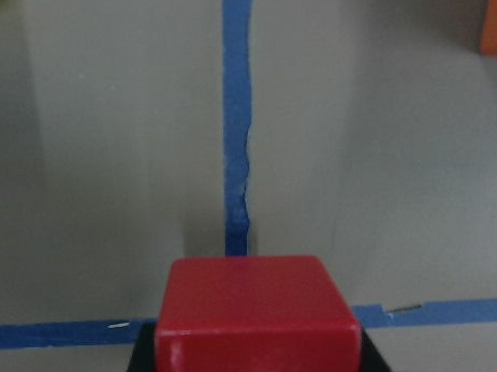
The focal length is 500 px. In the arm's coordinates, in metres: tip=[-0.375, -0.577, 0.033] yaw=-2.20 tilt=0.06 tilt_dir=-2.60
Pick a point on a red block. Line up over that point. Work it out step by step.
Red block: at (258, 337)
Spot straight below the gripper: (248, 348)
Error right in the picture ≈ -0.002 m
Error up in the picture ≈ 0.023 m
Picture right, in the arm's axes = (cos(yaw), sin(yaw)) = (cos(-2.20), sin(-2.20)) = (-0.589, -0.808)
Picture up, in the arm's axes = (-sin(yaw), cos(yaw)) = (0.808, -0.589)
Move = error right × picture right + error up × picture up = -0.002 × (-0.589, -0.808) + 0.023 × (0.808, -0.589) = (0.020, -0.012) m
New position = tip + move = (-0.375, -0.577) + (0.020, -0.012) = (-0.355, -0.589) m
Length of the move = √(0.020² + (-0.012)²) = 0.023 m
Lined up before moving (within 0.02 m)? 0.023 ≥ 0.02, so no
